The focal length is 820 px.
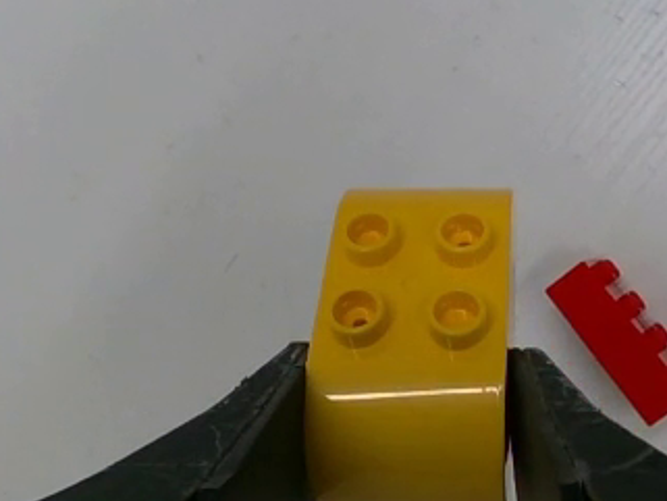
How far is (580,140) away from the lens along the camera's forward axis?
1.055 ft

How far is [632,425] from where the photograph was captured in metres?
0.315

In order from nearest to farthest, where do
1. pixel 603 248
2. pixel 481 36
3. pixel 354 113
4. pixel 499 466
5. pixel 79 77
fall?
pixel 499 466
pixel 603 248
pixel 481 36
pixel 354 113
pixel 79 77

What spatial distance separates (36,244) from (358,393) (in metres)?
0.363

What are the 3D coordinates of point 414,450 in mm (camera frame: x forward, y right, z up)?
(126, 13, -31)

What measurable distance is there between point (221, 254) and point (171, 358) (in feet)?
0.196

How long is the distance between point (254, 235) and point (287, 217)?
2.0 cm

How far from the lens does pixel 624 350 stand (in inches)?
11.32

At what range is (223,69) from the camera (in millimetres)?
398

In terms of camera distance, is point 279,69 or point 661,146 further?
point 279,69

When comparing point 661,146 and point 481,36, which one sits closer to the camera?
point 661,146

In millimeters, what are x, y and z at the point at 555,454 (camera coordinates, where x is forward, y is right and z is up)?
(90, 25, -23)

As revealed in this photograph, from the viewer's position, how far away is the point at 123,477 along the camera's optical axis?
0.297 feet

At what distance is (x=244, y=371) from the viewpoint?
39.6cm

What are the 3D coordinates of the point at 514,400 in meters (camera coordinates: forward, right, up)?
(0.124, 0.028, -0.023)

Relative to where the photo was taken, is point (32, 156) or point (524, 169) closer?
point (524, 169)

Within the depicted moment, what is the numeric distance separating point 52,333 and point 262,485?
376mm

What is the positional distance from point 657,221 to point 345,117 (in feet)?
0.473

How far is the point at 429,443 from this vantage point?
0.411 ft

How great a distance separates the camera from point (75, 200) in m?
0.440

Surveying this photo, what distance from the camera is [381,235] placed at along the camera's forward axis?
146 mm

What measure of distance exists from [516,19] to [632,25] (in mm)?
48

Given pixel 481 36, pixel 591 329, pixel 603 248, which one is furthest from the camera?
pixel 481 36
